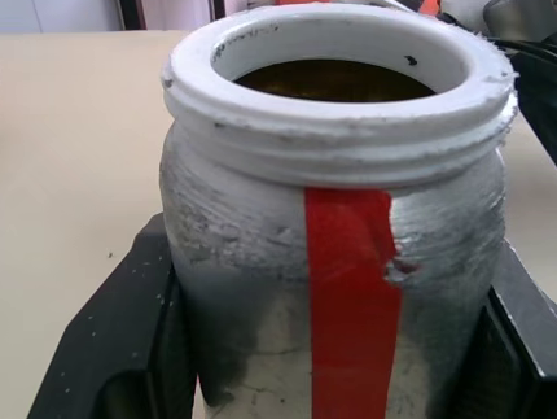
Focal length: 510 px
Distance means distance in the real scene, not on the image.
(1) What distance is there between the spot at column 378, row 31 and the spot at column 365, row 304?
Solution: 3.8 cm
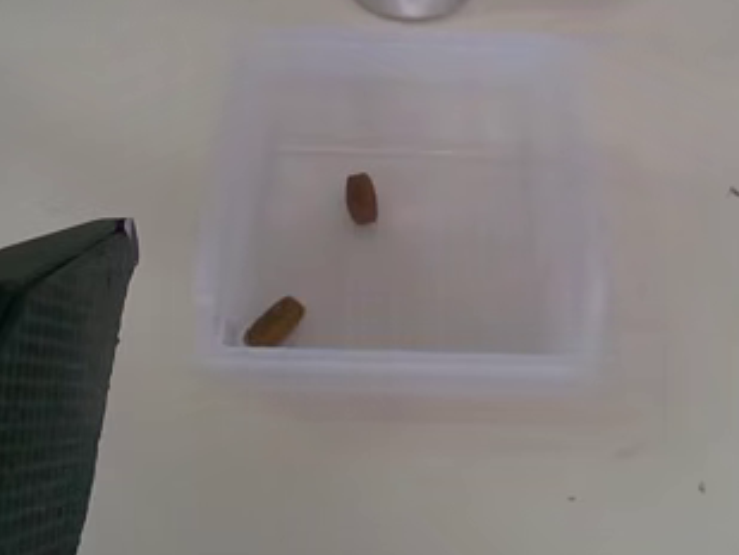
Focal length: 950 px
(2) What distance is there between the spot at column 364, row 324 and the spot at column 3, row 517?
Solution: 20.8 cm
